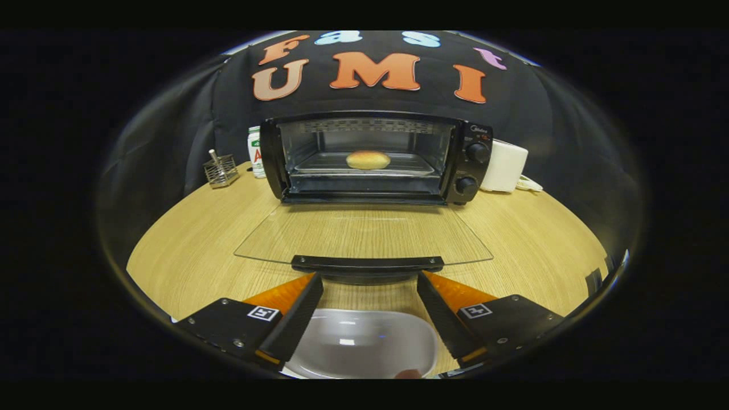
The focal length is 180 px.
Is the black handle at (x=367, y=263) nearer to the camera than the black toaster oven at (x=471, y=168), or the other way round?
=> The black handle.
Is the white appliance at (x=504, y=166) nearer to the camera than the white plate at (x=364, y=344), or the other way round?
=> The white plate.
Is the spot at (x=235, y=152) nearer to the camera than the spot at (x=267, y=158), or the other way round?
=> The spot at (x=267, y=158).
